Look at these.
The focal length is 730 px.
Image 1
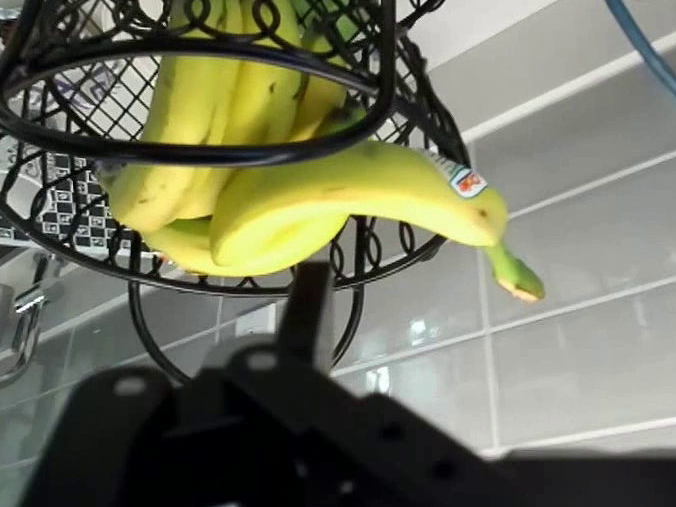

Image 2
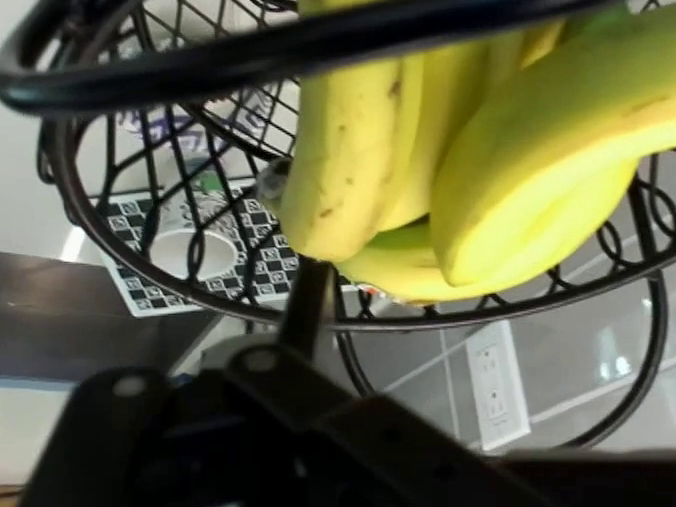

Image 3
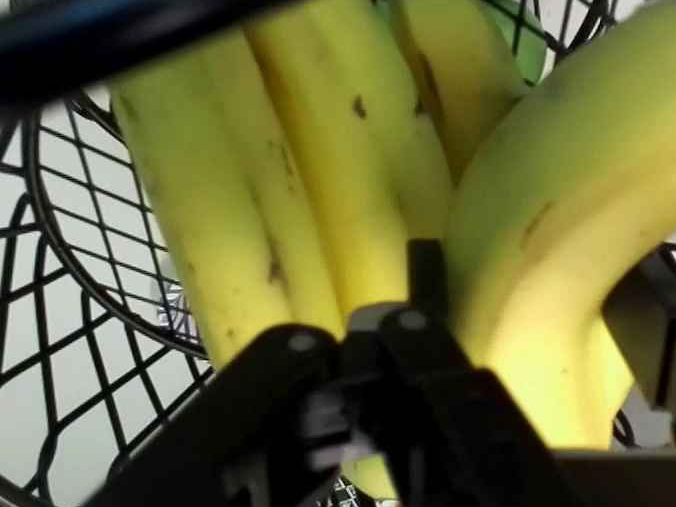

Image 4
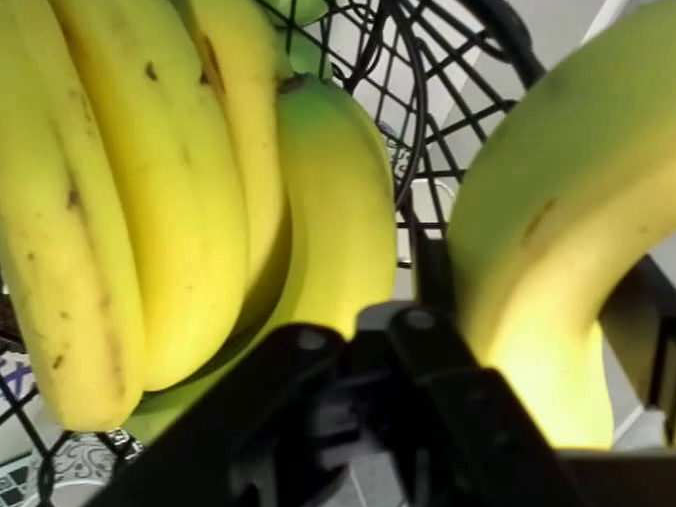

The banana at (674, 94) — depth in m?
0.121 meters

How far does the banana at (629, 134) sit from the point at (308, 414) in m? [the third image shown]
0.071 meters

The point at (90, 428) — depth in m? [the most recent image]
0.248 meters

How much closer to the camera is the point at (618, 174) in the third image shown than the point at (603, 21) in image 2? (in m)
0.064 meters

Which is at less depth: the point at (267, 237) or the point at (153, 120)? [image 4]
the point at (153, 120)

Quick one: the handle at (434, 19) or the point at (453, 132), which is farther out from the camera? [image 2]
the point at (453, 132)

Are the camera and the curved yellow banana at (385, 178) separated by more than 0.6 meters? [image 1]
no

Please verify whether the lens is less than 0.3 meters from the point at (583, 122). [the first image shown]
no

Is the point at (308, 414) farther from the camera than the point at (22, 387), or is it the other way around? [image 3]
the point at (22, 387)

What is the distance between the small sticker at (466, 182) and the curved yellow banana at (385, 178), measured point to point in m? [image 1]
0.039 meters

